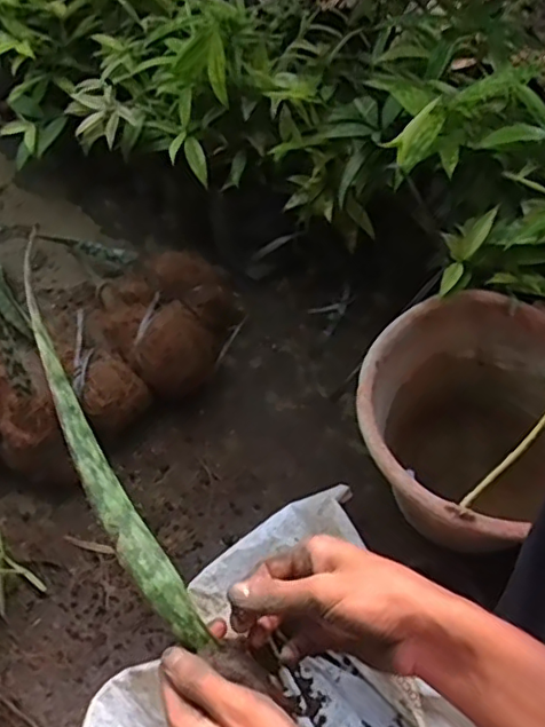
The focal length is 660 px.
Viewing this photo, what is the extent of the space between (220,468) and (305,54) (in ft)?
1.75

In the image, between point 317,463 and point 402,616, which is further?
point 317,463

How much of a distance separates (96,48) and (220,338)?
46.5cm

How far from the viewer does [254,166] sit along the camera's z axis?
2.967 ft

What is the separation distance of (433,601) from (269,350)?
1.885 ft

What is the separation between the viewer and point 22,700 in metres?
0.69

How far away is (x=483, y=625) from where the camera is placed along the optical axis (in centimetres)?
37.2

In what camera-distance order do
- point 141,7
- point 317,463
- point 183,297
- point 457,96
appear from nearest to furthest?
point 457,96 → point 317,463 → point 183,297 → point 141,7

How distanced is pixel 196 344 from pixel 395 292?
0.921ft

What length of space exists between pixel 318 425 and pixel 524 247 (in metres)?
0.33

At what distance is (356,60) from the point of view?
2.732 ft

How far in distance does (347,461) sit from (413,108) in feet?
1.34

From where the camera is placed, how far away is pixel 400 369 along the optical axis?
710mm

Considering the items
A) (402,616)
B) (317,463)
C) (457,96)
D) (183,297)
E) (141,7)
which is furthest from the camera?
(141,7)

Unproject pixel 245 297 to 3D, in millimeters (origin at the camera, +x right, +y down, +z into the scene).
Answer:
(-39, -97, 978)

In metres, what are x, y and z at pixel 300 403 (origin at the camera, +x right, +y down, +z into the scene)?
(0.037, 0.052, 0.864)

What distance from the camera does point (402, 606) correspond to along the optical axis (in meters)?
0.37

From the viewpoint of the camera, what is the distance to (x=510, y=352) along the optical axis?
760mm

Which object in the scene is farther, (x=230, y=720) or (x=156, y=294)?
(x=156, y=294)

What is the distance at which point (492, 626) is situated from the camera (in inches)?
14.64

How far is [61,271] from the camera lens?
987 mm

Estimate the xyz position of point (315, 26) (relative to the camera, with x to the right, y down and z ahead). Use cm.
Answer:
(5.8, -45.3, 89.8)

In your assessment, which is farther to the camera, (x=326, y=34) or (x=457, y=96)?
(x=326, y=34)
